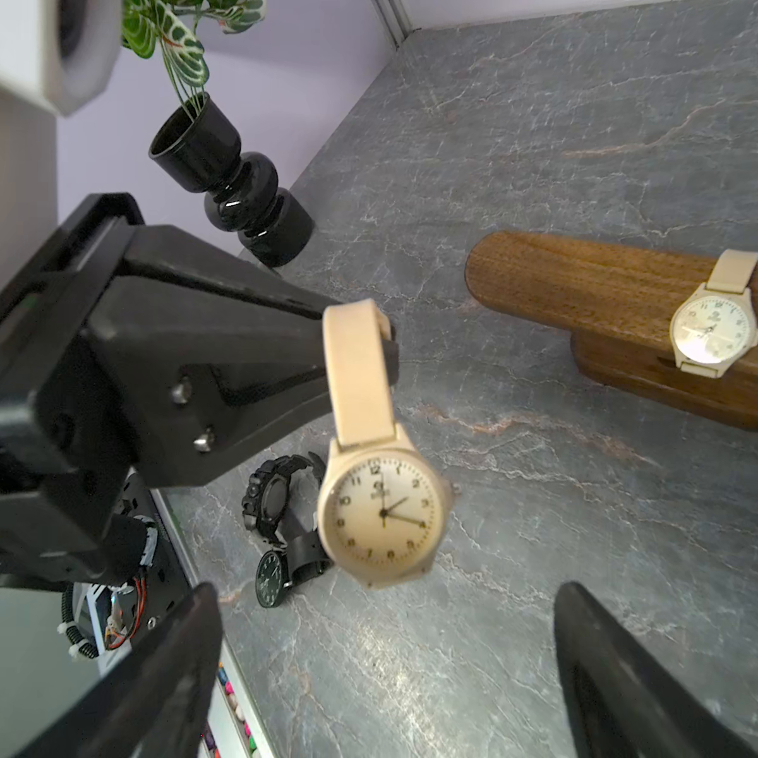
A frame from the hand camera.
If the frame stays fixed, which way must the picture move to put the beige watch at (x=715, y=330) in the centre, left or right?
left
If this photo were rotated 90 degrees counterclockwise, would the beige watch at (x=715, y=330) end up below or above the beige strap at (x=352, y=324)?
above
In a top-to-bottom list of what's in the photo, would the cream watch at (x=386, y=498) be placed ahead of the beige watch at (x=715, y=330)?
no
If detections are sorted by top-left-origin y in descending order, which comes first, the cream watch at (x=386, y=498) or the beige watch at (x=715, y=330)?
the cream watch
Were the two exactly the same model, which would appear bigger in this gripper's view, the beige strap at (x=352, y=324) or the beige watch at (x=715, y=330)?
the beige strap
